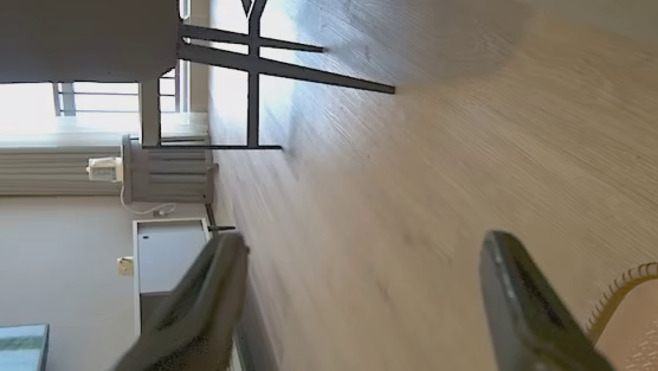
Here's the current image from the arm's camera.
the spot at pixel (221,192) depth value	3.77 meters.
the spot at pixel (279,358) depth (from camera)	2.31 meters.
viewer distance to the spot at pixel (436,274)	1.01 meters.
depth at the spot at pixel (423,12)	1.01 meters.
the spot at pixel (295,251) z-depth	2.00 meters.
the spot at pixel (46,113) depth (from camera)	4.06 meters.
